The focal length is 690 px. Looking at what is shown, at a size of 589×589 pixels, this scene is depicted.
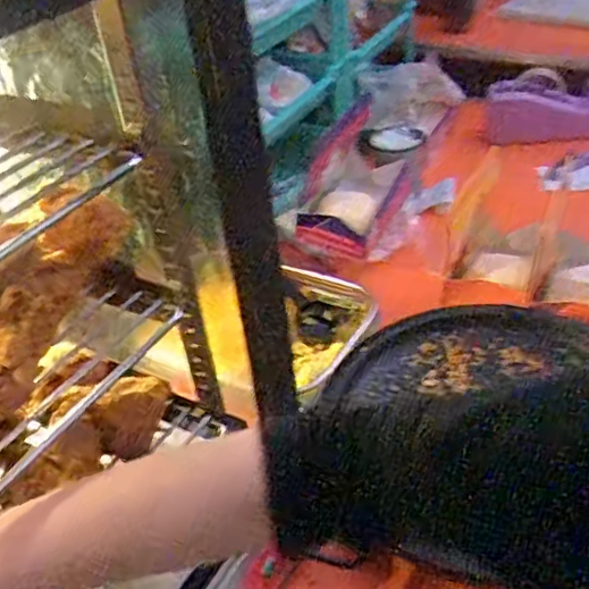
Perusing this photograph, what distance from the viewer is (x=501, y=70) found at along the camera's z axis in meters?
1.15

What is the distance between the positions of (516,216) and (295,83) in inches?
15.72

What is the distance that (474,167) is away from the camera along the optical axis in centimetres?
108.0

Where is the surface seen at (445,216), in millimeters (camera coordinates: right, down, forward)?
(233, -121, 1063)

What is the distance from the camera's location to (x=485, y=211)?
1053 mm

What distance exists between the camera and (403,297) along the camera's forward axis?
3.334 feet

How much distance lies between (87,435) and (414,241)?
58.1 cm

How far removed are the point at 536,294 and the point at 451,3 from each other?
2.313ft

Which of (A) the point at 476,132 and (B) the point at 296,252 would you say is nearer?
(B) the point at 296,252

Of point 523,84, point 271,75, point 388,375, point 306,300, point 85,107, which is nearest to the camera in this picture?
point 85,107

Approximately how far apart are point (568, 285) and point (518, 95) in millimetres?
434

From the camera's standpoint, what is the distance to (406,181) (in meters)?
1.07

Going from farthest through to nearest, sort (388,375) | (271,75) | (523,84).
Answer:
(523,84)
(271,75)
(388,375)

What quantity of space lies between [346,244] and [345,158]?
0.527 ft

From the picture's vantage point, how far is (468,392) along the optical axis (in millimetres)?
747

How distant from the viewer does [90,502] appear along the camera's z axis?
0.31 metres

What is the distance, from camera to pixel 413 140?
1113mm

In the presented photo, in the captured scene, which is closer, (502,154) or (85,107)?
(85,107)

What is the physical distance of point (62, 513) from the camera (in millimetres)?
304

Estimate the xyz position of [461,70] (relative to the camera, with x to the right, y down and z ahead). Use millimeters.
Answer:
(281, -377, 1160)

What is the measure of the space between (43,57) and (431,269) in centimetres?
63.9

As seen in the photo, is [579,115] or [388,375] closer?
[388,375]

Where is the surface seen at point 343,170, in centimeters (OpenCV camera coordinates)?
(7.4, -18.8, 104.5)
